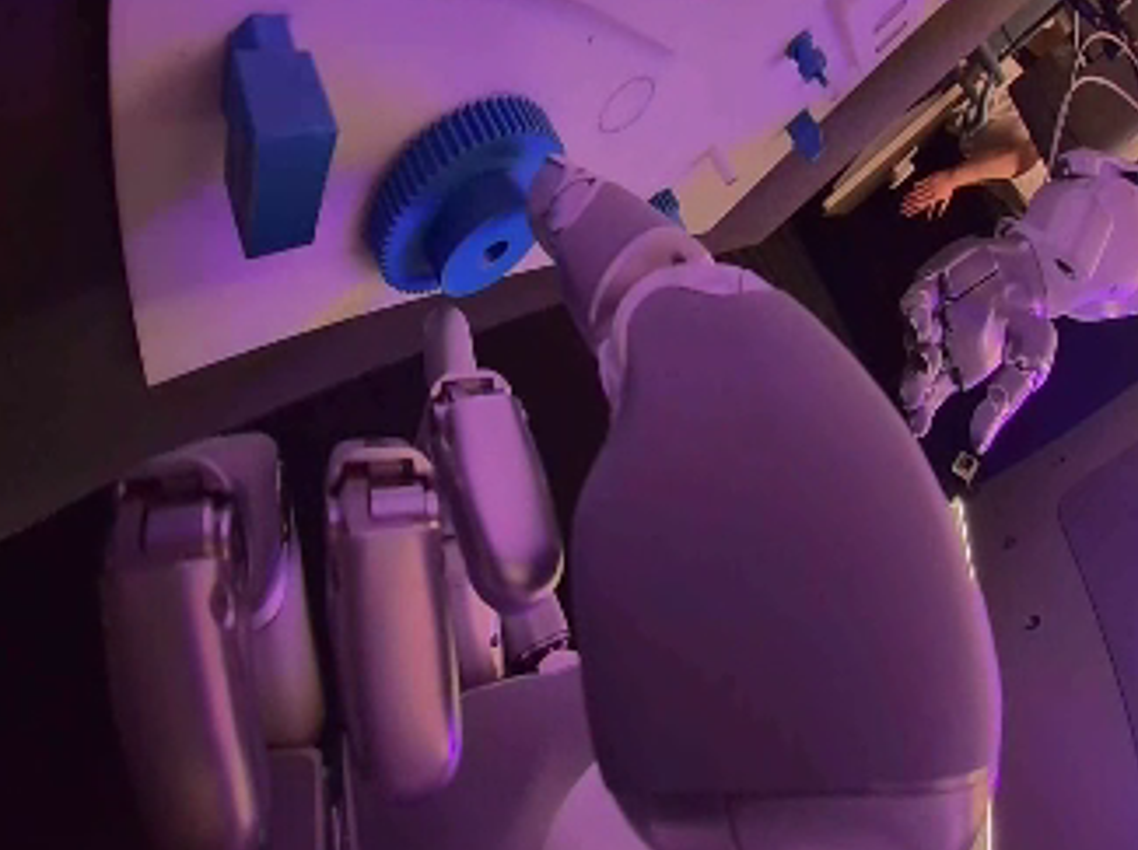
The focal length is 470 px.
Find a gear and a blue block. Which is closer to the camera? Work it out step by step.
Gear: at (470, 194), depth ≈ 11.8 cm
Blue block: at (278, 127), depth ≈ 5.5 cm
Comparison: 5.5 < 11.8
Closer: blue block
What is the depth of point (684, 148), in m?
0.22
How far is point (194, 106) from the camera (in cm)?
6.1
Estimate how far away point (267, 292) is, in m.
0.12
